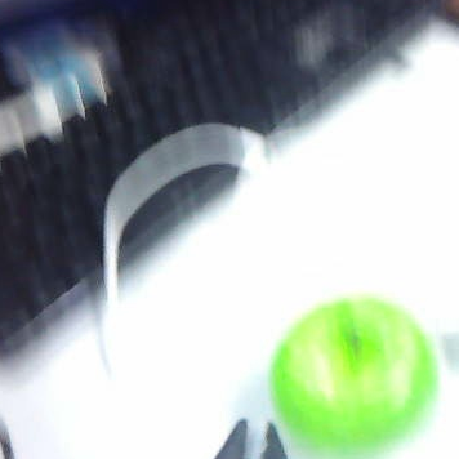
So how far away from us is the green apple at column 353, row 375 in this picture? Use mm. 240 mm.
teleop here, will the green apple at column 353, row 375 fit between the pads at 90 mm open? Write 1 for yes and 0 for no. 1
